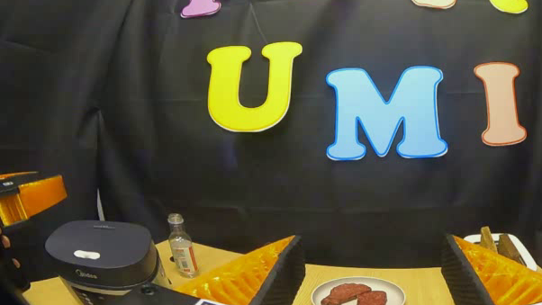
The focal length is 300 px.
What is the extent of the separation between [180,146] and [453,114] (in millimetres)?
857

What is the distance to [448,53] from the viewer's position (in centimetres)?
70.6

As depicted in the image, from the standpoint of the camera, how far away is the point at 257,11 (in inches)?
33.72

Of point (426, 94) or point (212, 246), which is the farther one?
point (212, 246)

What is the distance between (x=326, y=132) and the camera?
80.8 centimetres

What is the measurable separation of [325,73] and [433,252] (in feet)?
2.302

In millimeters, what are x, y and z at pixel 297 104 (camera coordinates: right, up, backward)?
(75, 156, -827)

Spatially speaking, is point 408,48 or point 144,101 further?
point 144,101

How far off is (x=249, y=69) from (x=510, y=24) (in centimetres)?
91.8

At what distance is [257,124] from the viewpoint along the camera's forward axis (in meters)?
0.840

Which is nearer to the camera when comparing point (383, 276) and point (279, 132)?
point (383, 276)

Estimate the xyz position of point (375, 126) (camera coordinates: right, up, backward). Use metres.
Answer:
(0.293, 0.082, -0.764)

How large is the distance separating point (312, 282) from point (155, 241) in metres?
0.606

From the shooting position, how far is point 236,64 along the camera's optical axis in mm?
857

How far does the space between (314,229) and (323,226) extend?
0.031 m

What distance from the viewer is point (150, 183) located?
95.4 cm

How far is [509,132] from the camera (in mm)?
642

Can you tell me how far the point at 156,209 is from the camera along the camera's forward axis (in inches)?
37.87

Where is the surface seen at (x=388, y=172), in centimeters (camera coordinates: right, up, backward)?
(32.6, -6.8, -76.0)

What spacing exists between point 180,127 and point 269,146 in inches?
12.21

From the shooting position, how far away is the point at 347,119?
786 millimetres
